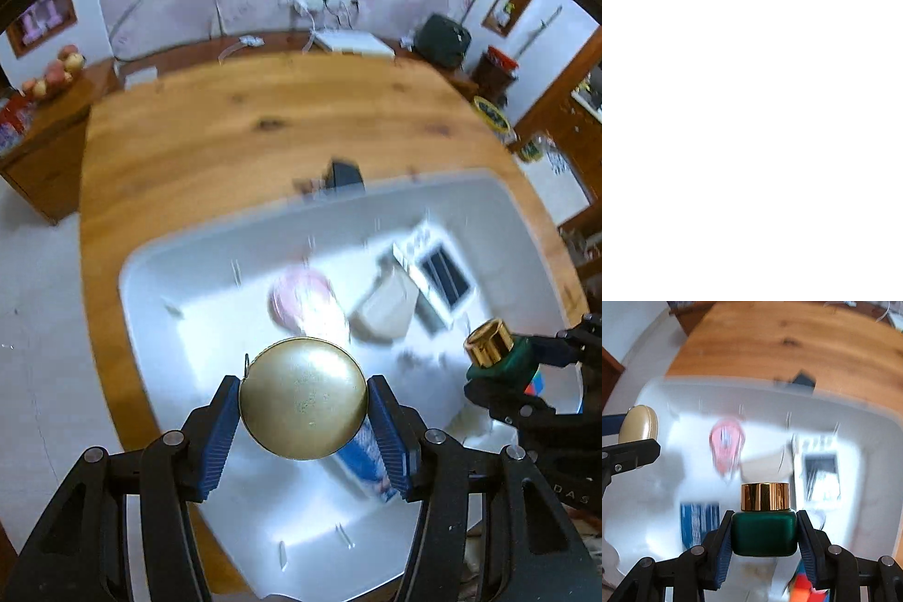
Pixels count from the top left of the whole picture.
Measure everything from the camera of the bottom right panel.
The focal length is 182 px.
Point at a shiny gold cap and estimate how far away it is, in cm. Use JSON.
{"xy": [766, 496], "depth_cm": 9.5}
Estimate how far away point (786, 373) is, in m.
0.26
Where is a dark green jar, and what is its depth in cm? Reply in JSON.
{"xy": [764, 533], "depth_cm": 8.8}
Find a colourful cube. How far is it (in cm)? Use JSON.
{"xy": [807, 587], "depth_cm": 14.6}
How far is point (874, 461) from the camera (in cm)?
19.6
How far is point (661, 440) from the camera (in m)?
0.23
